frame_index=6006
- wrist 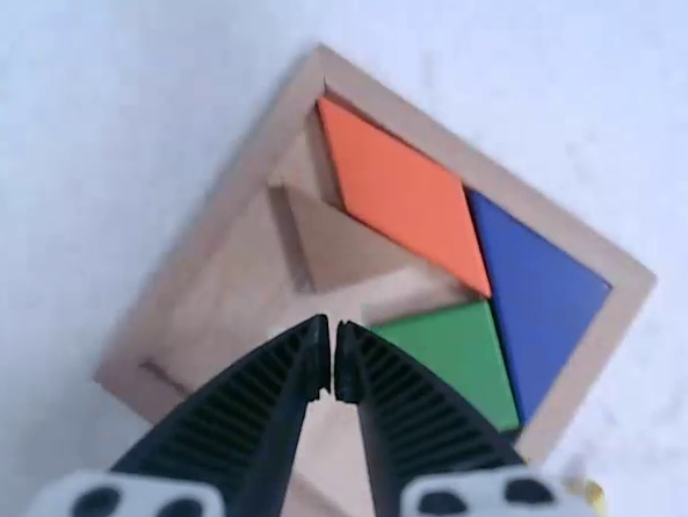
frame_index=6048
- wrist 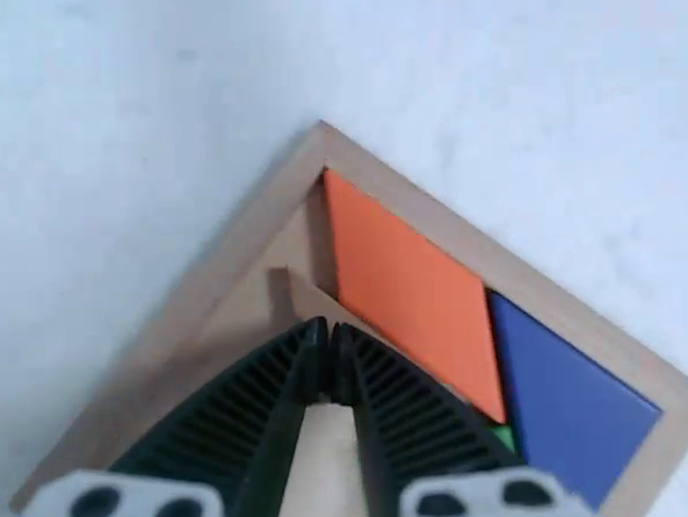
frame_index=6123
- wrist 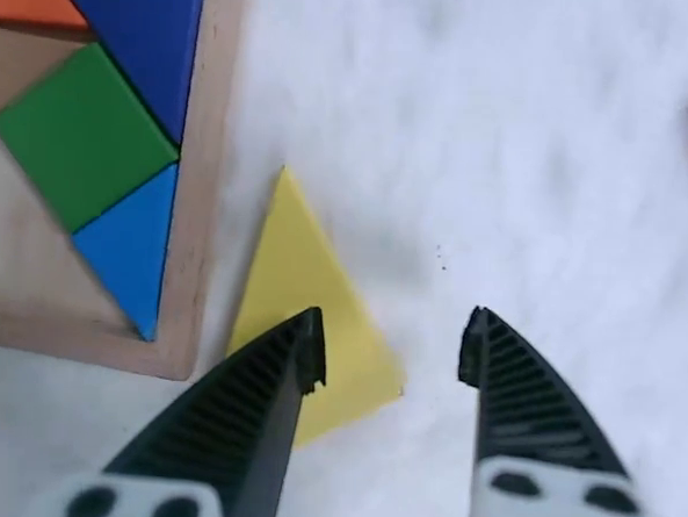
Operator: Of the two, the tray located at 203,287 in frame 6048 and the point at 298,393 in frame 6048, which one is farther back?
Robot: tray located at 203,287 in frame 6048
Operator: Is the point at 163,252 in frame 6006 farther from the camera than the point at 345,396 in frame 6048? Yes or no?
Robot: Yes
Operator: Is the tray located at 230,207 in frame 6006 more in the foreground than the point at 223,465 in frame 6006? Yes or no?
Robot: No
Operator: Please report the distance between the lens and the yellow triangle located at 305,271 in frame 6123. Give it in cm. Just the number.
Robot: 13.7
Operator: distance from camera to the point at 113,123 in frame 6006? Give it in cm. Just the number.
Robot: 16.5
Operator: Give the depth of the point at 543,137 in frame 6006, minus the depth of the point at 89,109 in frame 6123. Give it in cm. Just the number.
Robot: 2.8
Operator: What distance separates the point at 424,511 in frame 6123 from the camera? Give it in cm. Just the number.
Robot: 15.0
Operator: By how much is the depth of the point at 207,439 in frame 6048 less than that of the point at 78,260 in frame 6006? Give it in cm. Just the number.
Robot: 7.5
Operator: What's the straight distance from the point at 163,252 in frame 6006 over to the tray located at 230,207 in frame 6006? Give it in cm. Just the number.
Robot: 2.5
